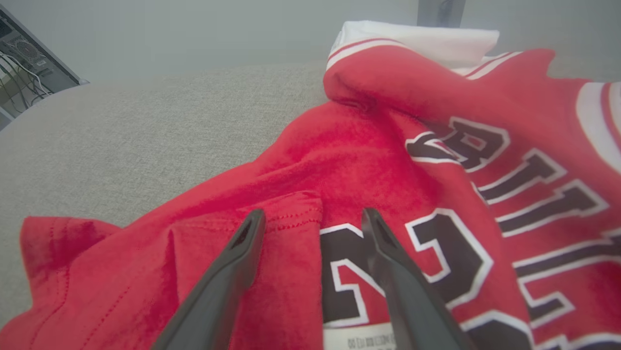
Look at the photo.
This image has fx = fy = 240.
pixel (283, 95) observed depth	22.7 cm
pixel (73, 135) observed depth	25.0 cm
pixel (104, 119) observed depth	26.1 cm
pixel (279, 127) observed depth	19.3 cm
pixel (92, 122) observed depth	26.4 cm
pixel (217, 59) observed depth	57.4 cm
